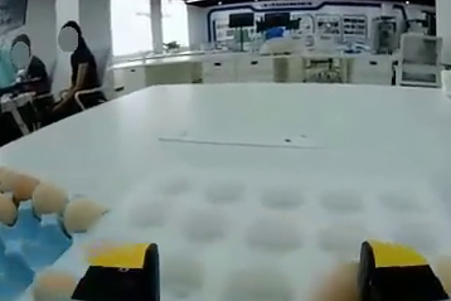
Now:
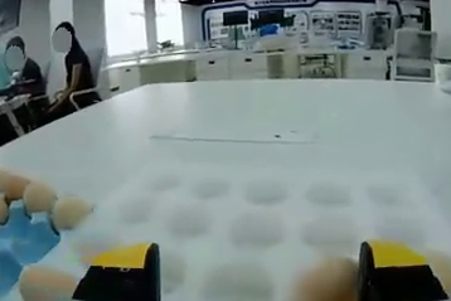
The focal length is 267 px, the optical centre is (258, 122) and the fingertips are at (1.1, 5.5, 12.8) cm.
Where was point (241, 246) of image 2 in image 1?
[257, 251]
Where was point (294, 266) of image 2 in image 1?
[311, 272]
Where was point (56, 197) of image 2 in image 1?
[66, 199]
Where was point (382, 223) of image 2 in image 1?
[397, 230]
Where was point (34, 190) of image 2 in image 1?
[44, 191]
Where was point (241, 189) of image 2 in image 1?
[255, 194]
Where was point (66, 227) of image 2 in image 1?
[78, 230]
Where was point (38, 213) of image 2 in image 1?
[48, 215]
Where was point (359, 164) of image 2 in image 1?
[368, 170]
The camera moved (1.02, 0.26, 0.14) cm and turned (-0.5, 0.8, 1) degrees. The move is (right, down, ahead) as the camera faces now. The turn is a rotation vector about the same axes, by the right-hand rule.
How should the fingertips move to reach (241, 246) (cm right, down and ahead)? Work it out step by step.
Same point in image 1: (257, 251)
Lens distortion: too large to triangulate
Depth by eye ≈ 16.7 cm
Right of the camera ≈ -1.2 cm
Down from the camera ≈ 8.4 cm
Offset = (right, down, depth) − fingertips = (-1.2, 8.4, 16.7) − (1.1, 5.5, 12.8) = (-2.3, 2.9, 3.9) cm
Would closing now pinch that exact spot? no
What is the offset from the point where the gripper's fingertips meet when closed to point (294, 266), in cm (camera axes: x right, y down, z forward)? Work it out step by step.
Same point in image 1: (311, 272)
Lens distortion: too large to triangulate
Depth by eye ≈ 14.6 cm
Right of the camera ≈ 2.2 cm
Down from the camera ≈ 8.9 cm
Offset = (right, down, depth) − fingertips = (2.2, 8.9, 14.6) − (1.1, 5.5, 12.8) = (1.1, 3.4, 1.8) cm
Would closing now pinch that exact spot? no
